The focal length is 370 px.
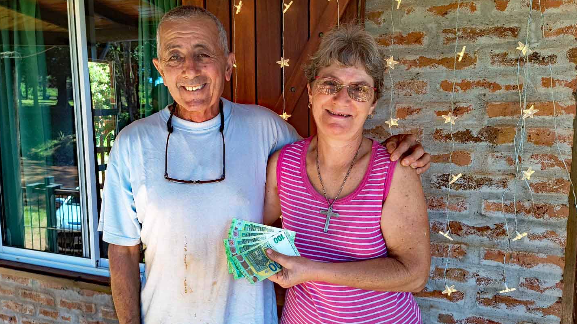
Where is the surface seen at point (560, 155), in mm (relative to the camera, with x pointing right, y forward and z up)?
(1336, 1869, 34)

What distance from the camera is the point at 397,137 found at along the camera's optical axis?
160 centimetres

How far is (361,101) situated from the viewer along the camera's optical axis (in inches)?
57.3

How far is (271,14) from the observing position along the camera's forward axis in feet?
7.20

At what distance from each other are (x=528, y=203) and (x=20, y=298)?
3948 millimetres

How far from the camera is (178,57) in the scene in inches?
62.5

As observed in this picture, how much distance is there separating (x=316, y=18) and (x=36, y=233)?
125 inches

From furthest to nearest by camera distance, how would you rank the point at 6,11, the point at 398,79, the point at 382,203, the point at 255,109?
the point at 6,11 > the point at 398,79 > the point at 255,109 > the point at 382,203

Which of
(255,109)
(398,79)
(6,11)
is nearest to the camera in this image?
(255,109)

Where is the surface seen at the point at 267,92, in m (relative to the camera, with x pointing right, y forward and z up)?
(-0.13, 2.28, 0.43)

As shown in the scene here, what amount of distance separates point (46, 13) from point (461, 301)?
12.4 ft

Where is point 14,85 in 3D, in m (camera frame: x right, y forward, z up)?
(-2.48, 3.24, 0.69)

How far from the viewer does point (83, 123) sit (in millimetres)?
3025

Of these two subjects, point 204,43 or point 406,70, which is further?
point 406,70

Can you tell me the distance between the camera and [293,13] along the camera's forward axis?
215cm

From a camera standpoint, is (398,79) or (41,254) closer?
(398,79)

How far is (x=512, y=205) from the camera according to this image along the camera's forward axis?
1.97 metres

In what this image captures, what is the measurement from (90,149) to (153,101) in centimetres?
71

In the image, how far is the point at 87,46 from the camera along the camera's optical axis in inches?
117

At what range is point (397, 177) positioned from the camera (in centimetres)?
145

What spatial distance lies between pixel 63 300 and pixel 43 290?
9.0 inches

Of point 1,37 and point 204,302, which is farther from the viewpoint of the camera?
point 1,37

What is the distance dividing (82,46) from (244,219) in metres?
2.36
